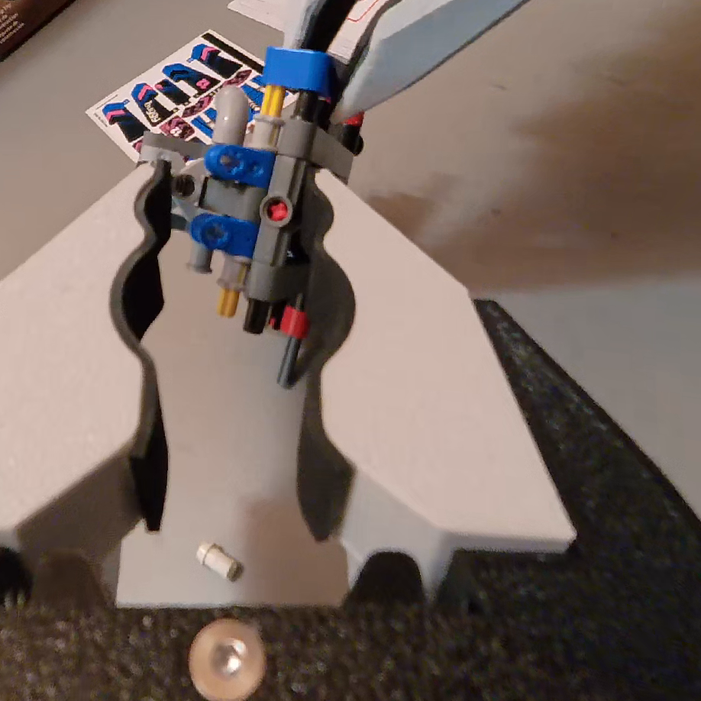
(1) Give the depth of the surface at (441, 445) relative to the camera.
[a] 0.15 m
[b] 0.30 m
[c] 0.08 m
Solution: [c]
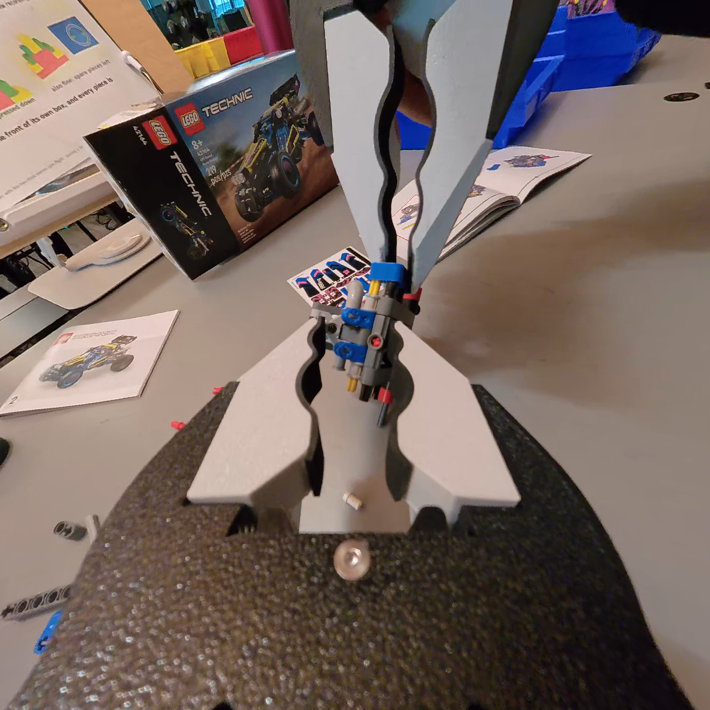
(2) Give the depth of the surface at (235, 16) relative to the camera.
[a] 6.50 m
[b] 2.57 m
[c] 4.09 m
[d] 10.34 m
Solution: [c]
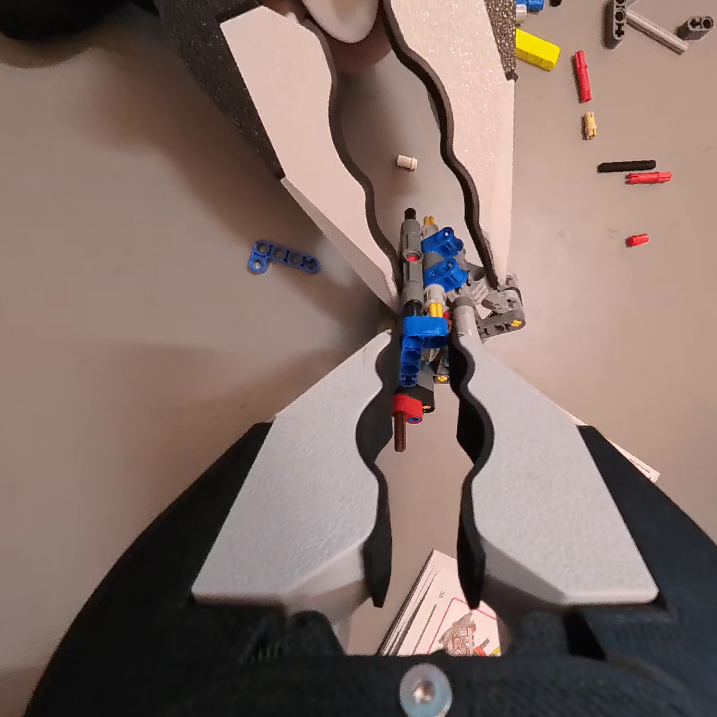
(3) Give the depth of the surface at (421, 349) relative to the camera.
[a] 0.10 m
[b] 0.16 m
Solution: [b]
